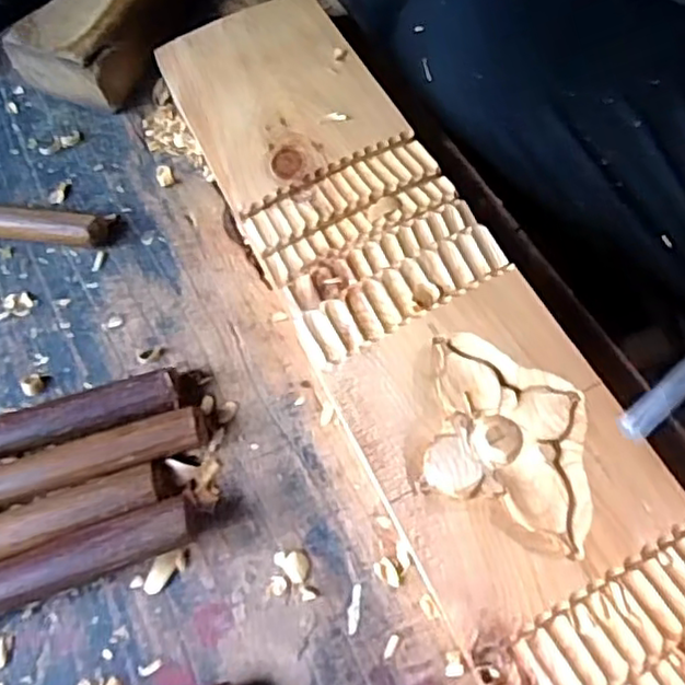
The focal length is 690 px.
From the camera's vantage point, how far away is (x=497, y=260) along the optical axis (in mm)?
322

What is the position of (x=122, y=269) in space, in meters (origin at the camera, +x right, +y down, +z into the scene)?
(-0.113, -0.039, 0.351)

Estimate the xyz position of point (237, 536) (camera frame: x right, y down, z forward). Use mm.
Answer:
(-44, 75, 311)

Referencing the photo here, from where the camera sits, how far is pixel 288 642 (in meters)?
0.30

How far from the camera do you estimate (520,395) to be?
0.30 m

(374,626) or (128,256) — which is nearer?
(374,626)

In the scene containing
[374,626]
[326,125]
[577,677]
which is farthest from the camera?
[326,125]

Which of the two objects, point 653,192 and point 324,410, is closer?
point 324,410

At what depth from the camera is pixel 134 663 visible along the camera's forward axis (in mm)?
299

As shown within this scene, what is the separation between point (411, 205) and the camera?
32.7cm

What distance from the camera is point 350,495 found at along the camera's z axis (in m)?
0.31

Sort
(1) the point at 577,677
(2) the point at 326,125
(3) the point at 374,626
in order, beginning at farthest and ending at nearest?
1. (2) the point at 326,125
2. (3) the point at 374,626
3. (1) the point at 577,677

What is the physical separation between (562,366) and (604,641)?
95mm

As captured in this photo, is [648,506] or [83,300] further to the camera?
[83,300]

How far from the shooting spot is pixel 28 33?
34.8 centimetres

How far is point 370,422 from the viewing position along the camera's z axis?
296mm

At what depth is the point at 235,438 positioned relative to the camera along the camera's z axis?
12.70 inches

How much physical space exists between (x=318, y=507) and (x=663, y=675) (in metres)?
0.13

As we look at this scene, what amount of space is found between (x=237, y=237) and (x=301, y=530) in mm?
141

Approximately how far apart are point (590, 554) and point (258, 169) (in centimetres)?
21.2

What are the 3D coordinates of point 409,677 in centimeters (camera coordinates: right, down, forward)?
(2.4, 11.8, 29.4)

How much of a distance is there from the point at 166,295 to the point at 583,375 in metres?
0.19

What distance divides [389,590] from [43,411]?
0.16 m
